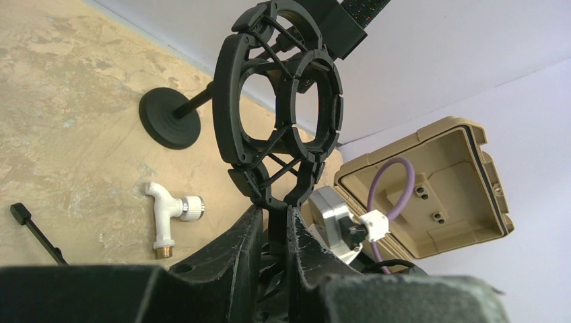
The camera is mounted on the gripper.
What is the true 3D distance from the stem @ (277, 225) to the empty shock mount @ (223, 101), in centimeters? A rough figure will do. 6
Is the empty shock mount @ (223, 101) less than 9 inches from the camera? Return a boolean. true
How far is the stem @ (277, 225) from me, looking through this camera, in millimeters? 136
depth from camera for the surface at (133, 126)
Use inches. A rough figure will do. 17
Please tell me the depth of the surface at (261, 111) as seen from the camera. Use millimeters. 739
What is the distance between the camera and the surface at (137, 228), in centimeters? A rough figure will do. 39
